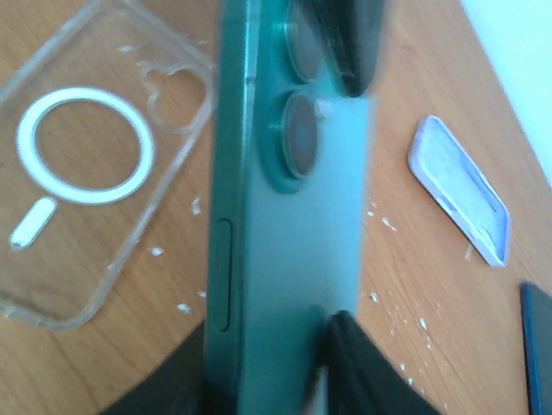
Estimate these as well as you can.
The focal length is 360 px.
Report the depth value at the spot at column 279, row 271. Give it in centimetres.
6.7 centimetres
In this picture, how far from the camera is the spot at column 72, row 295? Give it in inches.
5.8 inches
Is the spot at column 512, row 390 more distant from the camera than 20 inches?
No
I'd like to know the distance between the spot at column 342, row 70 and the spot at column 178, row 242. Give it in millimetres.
125 millimetres
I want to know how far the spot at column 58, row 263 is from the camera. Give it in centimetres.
14.7 centimetres
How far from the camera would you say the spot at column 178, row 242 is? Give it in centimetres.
17.9 centimetres
